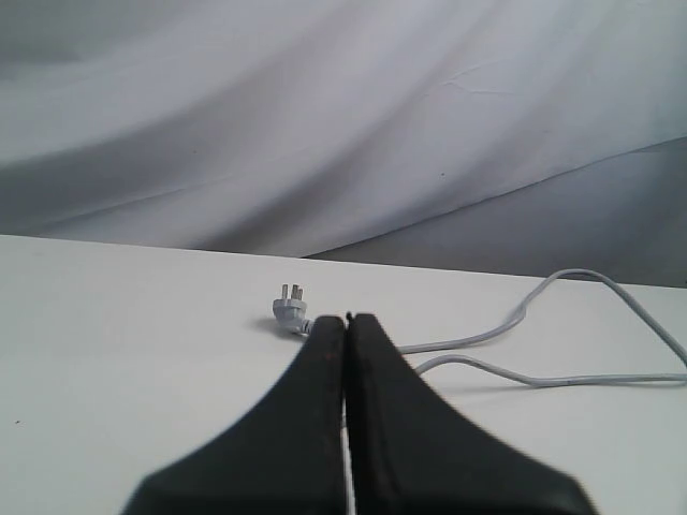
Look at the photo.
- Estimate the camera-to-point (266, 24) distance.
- roughly 0.825 m
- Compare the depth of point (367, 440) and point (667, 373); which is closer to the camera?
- point (367, 440)
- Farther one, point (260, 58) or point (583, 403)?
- point (260, 58)
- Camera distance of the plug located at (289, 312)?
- roughly 0.530 m
